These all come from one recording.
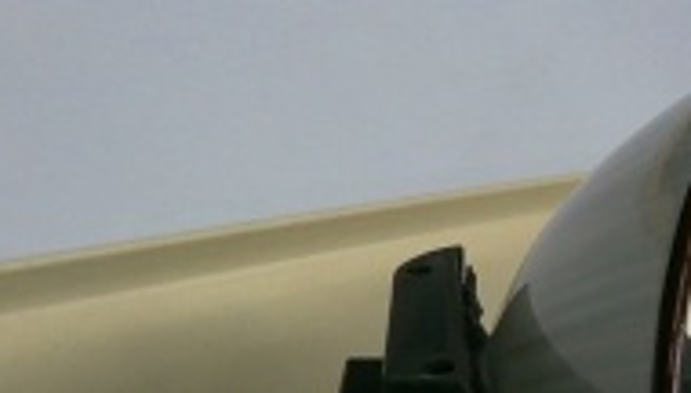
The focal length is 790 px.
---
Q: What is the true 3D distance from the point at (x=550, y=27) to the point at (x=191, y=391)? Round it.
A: 27 cm.
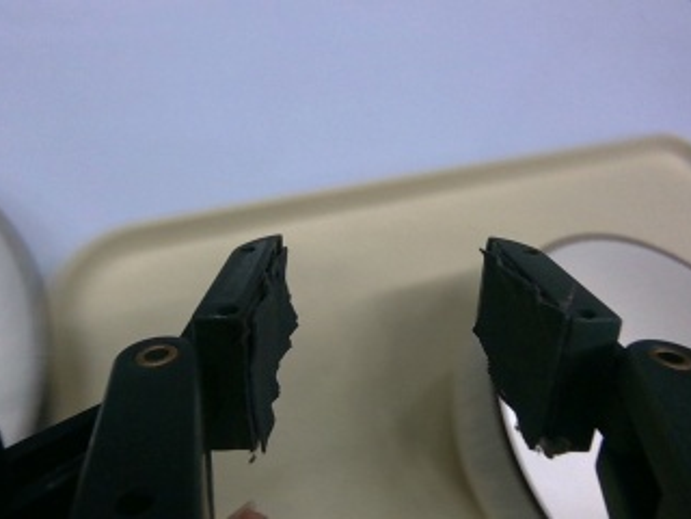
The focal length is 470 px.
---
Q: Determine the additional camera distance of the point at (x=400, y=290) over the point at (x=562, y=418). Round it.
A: 11 cm.
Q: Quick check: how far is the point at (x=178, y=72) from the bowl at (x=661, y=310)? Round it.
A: 23 cm.
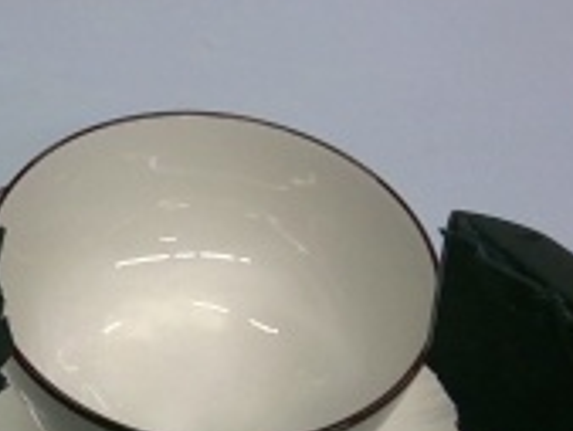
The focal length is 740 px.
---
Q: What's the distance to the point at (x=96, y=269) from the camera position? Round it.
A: 22 cm.
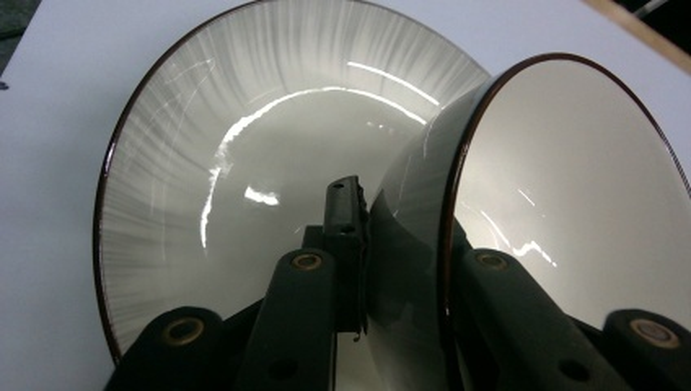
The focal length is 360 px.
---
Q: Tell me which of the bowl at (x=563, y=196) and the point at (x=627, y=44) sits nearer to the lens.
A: The bowl at (x=563, y=196).
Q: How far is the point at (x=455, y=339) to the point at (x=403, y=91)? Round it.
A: 12 cm.
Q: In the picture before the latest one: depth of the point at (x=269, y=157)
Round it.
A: 23 cm.
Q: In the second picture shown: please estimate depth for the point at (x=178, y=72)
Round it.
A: 23 cm.
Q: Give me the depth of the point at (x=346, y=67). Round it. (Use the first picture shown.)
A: 31 cm.
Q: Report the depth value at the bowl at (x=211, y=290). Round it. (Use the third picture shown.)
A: 24 cm.
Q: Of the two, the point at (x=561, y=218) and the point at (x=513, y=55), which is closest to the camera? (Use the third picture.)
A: The point at (x=561, y=218).
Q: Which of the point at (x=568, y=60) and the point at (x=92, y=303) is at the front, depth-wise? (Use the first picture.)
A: The point at (x=92, y=303).
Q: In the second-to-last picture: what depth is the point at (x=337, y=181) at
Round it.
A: 22 cm.
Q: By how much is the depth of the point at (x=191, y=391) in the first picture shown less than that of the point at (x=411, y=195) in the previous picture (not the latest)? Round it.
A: 13 cm.
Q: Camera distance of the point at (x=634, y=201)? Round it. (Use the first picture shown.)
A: 9 cm.
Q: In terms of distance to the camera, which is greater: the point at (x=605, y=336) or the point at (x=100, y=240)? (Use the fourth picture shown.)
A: The point at (x=100, y=240).
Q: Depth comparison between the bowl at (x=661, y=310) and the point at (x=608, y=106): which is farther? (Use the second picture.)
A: The point at (x=608, y=106).
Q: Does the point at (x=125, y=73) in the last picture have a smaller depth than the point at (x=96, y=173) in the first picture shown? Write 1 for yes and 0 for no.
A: 1
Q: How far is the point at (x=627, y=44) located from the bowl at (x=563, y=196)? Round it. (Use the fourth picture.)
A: 31 cm.
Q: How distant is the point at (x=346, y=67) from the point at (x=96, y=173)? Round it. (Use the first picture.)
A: 11 cm.
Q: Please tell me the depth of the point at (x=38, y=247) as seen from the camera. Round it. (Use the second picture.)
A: 17 cm.
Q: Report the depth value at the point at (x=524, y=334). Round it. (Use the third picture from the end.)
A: 9 cm.
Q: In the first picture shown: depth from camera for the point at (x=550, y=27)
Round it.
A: 38 cm.
